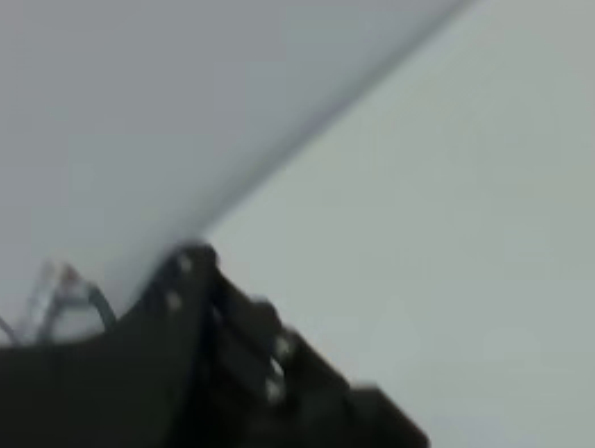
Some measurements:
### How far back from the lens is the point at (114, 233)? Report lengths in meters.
0.76

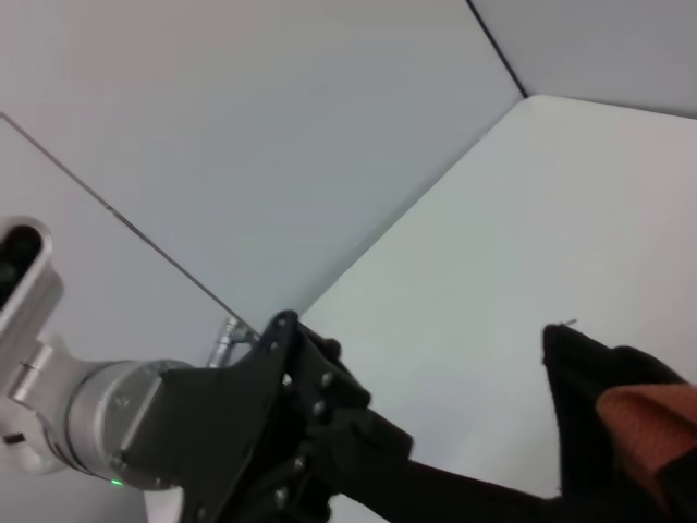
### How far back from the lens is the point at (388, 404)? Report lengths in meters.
0.54

